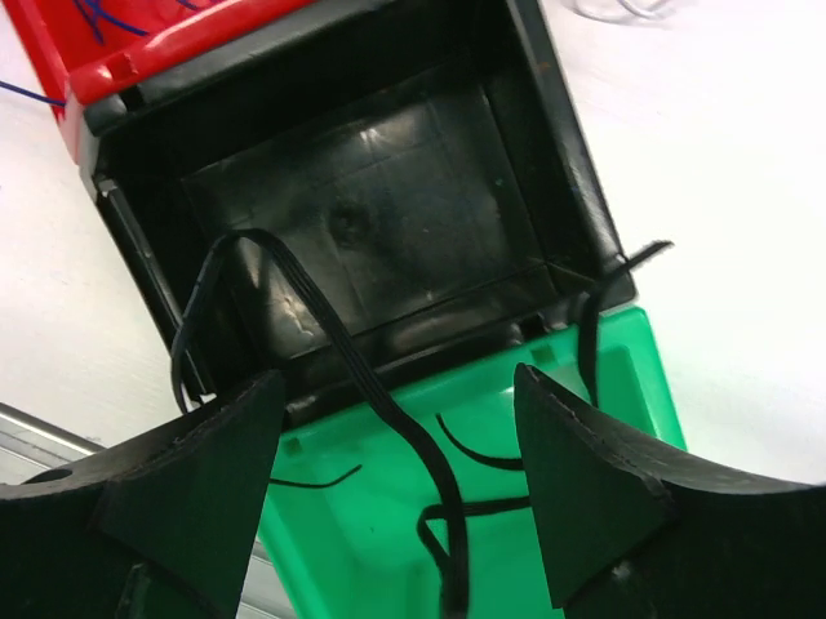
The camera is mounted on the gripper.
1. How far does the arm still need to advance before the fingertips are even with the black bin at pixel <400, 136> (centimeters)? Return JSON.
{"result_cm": 13}
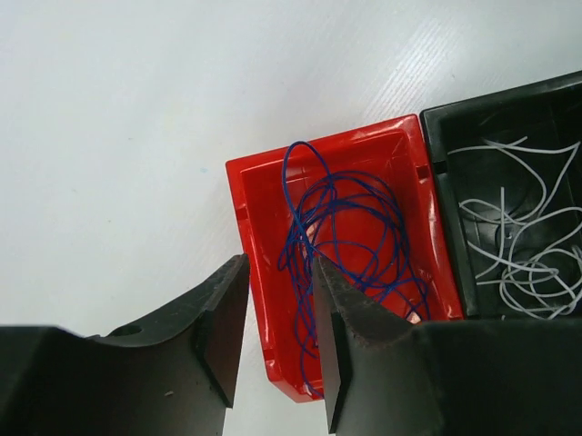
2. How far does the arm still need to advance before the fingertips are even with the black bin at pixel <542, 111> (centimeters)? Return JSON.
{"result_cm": 11}
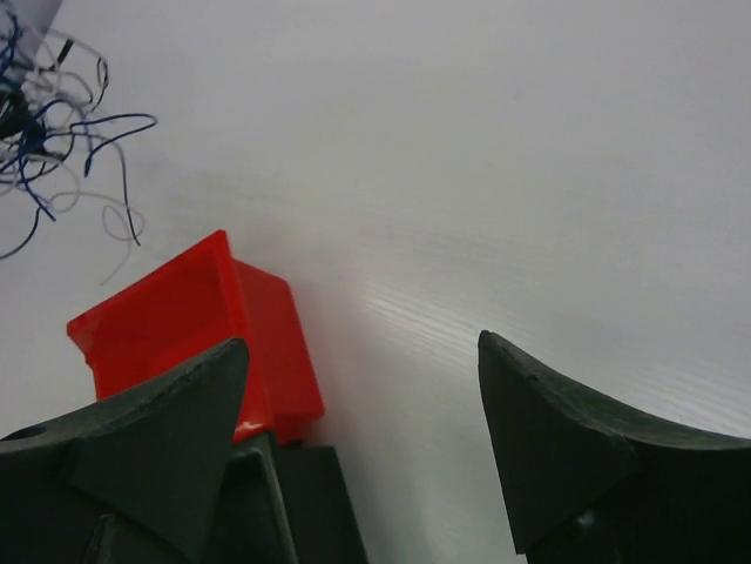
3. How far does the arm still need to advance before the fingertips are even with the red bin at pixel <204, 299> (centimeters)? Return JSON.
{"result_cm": 12}
